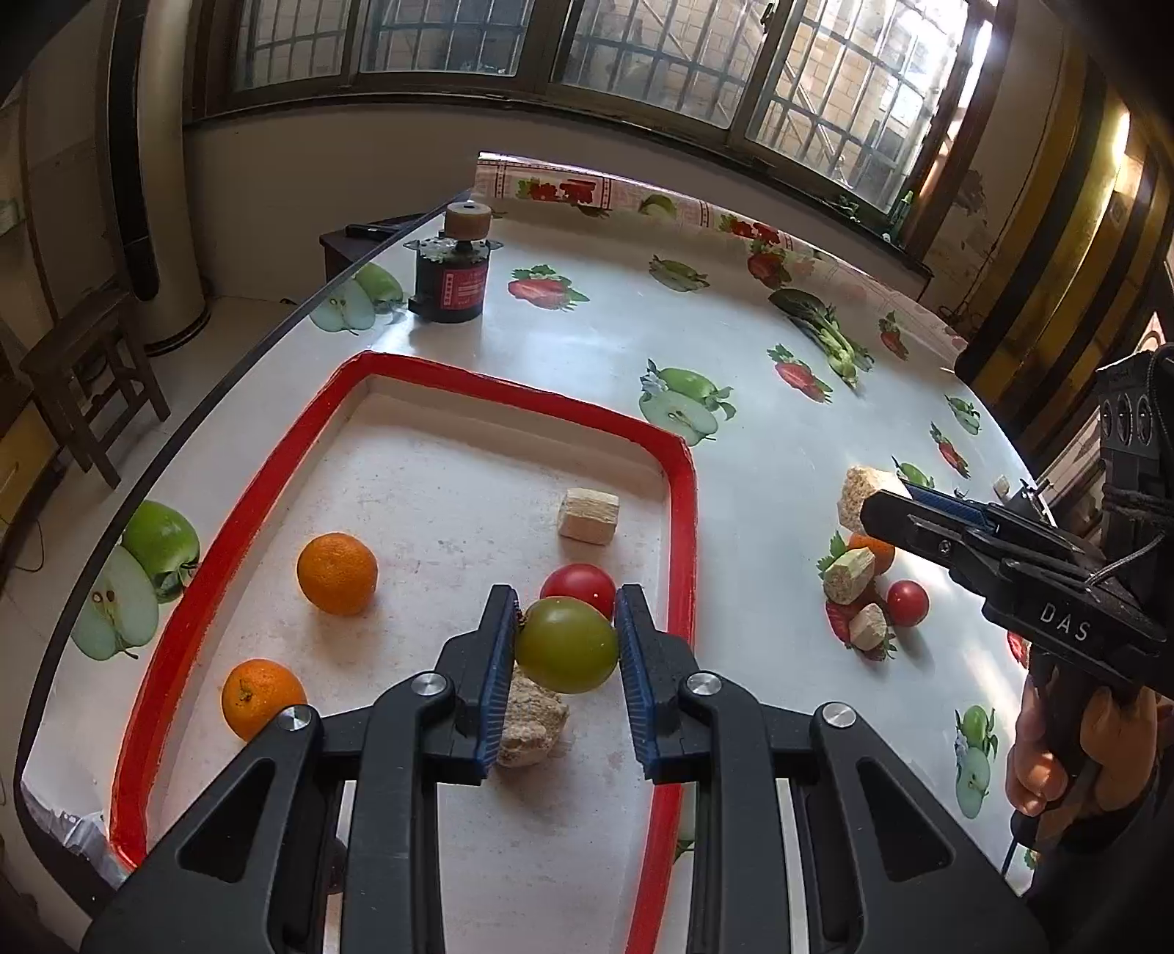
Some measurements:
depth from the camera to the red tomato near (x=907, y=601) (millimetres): 228
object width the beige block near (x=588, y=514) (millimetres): 28
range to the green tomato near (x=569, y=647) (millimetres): 107
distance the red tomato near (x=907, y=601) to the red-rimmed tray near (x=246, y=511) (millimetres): 382
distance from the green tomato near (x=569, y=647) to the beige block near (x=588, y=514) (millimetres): 110
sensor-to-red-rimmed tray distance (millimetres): 170
